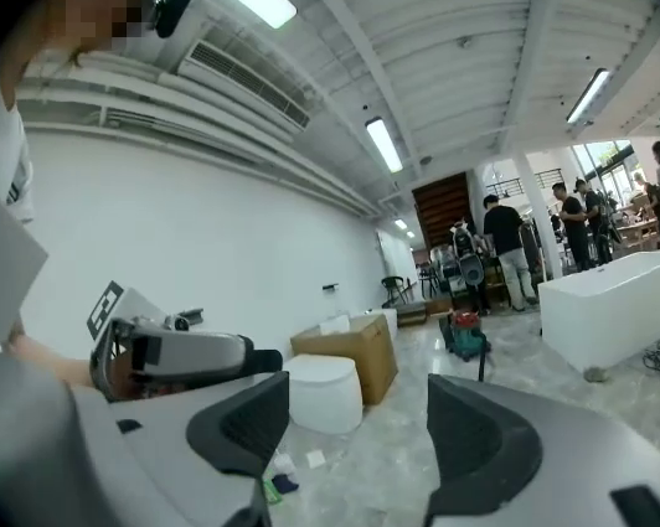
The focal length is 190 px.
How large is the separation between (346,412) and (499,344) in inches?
66.78

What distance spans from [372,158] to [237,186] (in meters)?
1.992

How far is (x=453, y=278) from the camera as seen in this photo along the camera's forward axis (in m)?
3.578

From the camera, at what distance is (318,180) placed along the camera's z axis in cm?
268.6

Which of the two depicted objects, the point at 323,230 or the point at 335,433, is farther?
the point at 323,230

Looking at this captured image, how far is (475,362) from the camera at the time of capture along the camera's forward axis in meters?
1.263

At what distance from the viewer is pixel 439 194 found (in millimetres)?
3857

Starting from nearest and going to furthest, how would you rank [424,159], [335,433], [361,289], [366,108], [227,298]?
[335,433], [227,298], [366,108], [424,159], [361,289]

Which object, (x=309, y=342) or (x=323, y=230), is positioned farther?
(x=323, y=230)

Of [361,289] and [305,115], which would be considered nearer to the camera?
[305,115]

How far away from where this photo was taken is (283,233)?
2.284 metres

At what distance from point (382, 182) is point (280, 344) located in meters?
3.516

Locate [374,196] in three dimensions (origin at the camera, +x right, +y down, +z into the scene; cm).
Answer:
(97.2, -154.3, 411.0)

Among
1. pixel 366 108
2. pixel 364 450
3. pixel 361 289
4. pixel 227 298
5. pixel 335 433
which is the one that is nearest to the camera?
pixel 364 450

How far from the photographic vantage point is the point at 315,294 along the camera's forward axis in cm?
241.3

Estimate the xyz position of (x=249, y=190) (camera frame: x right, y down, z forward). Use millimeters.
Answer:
(-913, -832, 2043)

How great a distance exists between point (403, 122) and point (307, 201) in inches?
68.66

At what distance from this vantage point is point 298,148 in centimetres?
232.9

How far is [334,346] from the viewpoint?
146.2 centimetres

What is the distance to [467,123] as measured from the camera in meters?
2.049

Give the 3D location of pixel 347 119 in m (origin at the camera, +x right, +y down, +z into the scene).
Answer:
(0.154, -1.601, 1.833)

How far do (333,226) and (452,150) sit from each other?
263.5 cm

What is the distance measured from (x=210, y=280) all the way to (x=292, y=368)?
96.4 cm
